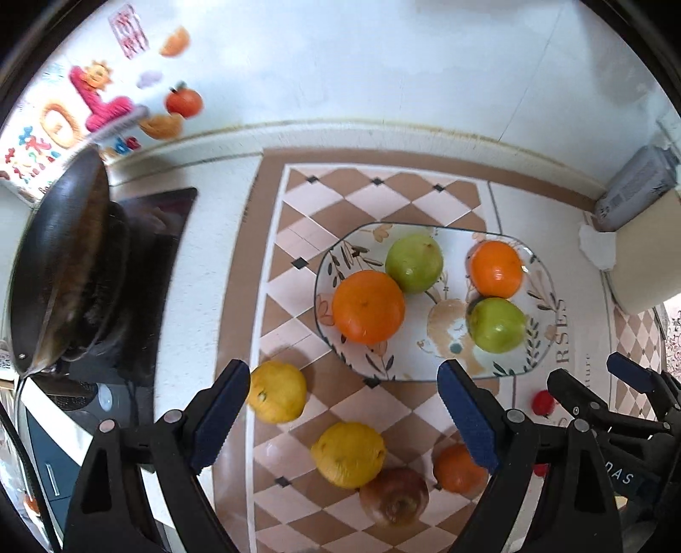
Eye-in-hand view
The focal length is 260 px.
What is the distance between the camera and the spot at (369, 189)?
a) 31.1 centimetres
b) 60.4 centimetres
a
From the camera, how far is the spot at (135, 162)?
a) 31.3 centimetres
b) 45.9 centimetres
a
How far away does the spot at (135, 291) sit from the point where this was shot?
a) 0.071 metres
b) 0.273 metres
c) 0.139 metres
b
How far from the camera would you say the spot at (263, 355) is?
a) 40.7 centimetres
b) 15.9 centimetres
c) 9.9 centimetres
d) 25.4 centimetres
d
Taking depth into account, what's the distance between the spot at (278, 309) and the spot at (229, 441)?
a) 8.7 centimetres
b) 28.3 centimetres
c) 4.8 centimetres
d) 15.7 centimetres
d
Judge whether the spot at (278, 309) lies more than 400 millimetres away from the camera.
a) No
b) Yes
a
